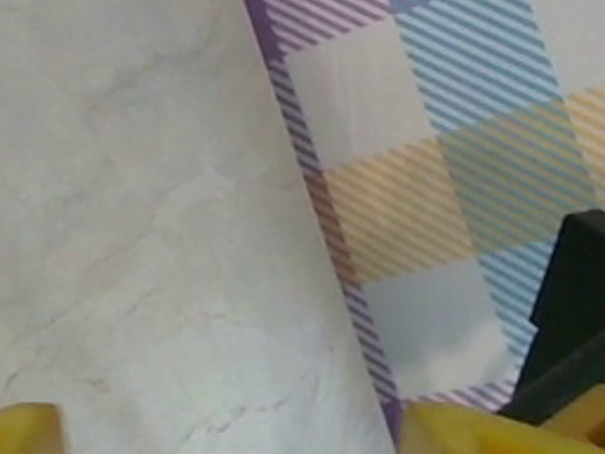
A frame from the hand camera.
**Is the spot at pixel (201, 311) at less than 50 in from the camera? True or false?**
True

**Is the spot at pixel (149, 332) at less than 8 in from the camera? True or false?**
False

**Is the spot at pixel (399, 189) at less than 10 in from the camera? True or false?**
False

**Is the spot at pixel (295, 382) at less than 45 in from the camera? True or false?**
True

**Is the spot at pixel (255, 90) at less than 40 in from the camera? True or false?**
True

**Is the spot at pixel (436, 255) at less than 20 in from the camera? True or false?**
False

